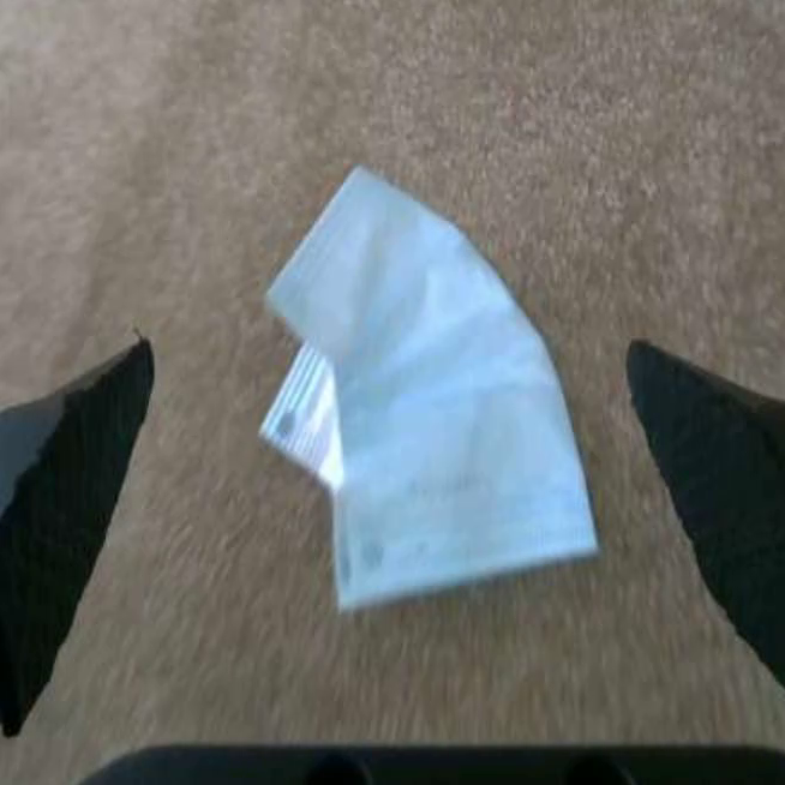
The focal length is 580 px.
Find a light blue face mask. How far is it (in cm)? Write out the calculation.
Pixel: (421, 399)
Opposite edges: (269, 412), (542, 343)
Size in the image = √((542 − 269)² + (412 − 343)²) = 282 px
Actual size ≈ 11.0 cm
Depth = focal length × actual size ÷ size in the image = 580 × 11.0 ÷ 282 = 22.6 cm
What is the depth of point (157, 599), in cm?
23.3
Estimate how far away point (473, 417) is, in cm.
21.2
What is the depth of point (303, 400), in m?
0.24
